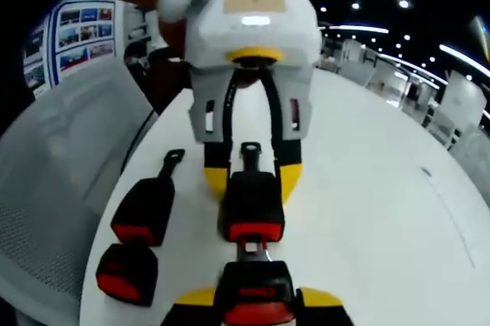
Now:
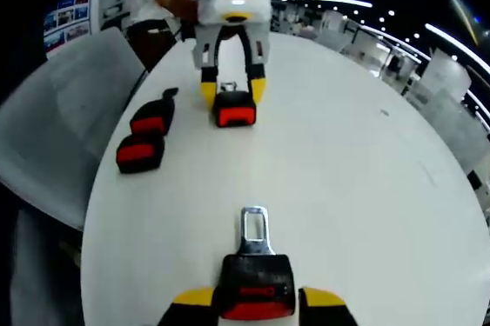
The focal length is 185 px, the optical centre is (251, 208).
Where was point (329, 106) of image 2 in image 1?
[372, 180]
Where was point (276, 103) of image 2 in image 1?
[310, 186]
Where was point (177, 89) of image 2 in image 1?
[182, 153]
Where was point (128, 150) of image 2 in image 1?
[109, 281]
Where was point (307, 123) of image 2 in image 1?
[349, 220]
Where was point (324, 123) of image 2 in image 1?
[369, 215]
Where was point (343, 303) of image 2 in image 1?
on the gripper
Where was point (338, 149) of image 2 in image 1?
[384, 261]
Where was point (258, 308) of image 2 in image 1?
moved
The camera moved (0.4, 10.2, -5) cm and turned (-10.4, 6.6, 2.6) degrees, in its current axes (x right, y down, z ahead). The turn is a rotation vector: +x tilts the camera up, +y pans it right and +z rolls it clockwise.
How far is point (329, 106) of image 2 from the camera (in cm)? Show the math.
Same point in image 1: (372, 180)
Lens distortion: too large to triangulate
Estimated depth: about 29.3 cm
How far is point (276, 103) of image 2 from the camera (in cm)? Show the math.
Same point in image 1: (310, 186)
Lens distortion: too large to triangulate
Estimated depth: about 26.6 cm
